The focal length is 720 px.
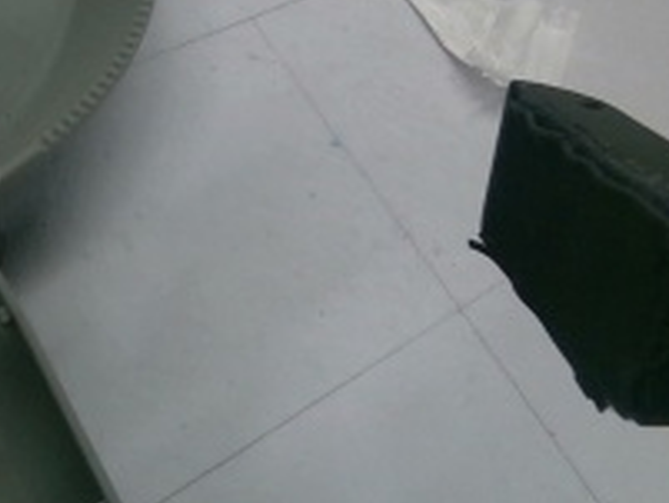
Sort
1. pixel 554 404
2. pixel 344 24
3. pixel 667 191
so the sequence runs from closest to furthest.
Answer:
pixel 667 191 < pixel 554 404 < pixel 344 24

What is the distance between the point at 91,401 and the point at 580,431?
0.105 meters

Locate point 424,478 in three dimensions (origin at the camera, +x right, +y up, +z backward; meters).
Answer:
(0.017, -0.045, -0.156)

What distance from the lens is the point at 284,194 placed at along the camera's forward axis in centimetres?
16.9

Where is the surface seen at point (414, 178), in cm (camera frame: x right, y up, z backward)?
(1.9, 1.8, -18.2)

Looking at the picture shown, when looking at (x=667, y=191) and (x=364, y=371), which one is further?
(x=364, y=371)

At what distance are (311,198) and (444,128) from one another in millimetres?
43

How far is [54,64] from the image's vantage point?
0.527ft

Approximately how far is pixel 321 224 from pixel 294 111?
0.100ft

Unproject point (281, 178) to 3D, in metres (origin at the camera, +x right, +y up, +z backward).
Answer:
(-0.013, 0.017, -0.170)

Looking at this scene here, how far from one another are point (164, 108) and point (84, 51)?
0.076ft

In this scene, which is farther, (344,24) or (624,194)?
(344,24)

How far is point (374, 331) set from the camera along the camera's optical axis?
6.45 inches

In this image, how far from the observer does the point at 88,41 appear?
0.530 feet

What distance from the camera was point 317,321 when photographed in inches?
6.31

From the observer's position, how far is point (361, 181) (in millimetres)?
177

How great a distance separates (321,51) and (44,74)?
7.1 cm

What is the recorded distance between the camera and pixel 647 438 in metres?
0.176

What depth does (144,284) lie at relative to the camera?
0.494 feet

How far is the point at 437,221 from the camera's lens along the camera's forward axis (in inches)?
7.06

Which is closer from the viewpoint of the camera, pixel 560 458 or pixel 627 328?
pixel 627 328

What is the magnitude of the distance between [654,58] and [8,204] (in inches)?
7.20

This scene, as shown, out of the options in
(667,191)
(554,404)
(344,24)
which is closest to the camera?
(667,191)
